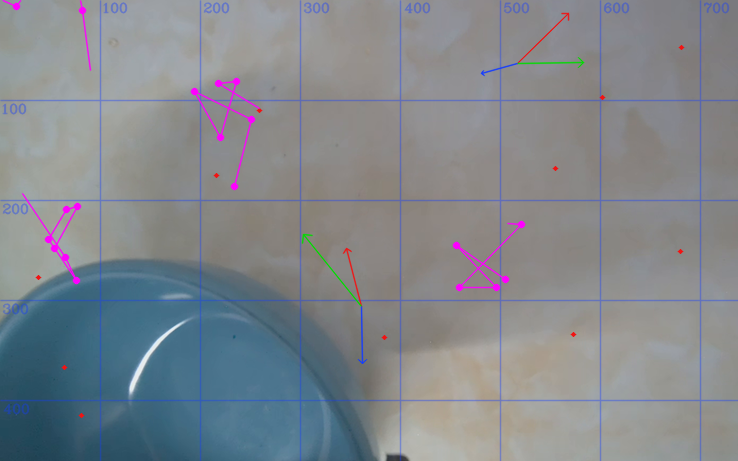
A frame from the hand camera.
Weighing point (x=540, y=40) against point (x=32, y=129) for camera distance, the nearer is point (x=540, y=40).
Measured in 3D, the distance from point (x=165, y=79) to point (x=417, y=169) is 9.9cm.
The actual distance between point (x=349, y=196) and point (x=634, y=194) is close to 8.4cm.
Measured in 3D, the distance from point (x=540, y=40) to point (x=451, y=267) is 6.6cm.
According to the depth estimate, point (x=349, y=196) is 12.3cm from the camera.
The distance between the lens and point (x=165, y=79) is 13.5cm.
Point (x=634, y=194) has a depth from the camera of 10.4cm.
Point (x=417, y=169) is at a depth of 11.7cm.
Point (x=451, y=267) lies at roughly 11.7cm from the camera.
